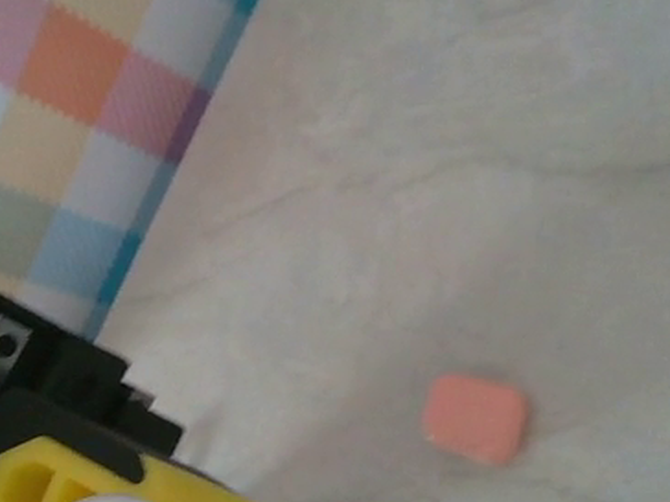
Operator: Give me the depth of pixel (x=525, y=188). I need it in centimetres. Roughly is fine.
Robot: It's about 46 cm away.
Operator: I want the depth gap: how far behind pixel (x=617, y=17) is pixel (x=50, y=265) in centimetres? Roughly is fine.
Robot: It's 27 cm farther away.
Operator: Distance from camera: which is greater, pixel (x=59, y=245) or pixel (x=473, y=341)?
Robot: Pixel (x=59, y=245) is farther.
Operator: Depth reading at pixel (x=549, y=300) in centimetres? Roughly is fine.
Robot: It's 43 cm away.
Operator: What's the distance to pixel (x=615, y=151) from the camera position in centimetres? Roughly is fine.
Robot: Close to 43 cm.
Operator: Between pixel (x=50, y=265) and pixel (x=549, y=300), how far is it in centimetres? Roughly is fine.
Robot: The distance is about 52 cm.
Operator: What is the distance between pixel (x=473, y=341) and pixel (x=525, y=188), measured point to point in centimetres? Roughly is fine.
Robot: My estimate is 10 cm.
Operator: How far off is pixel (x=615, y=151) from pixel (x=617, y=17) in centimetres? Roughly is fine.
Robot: approx 9 cm
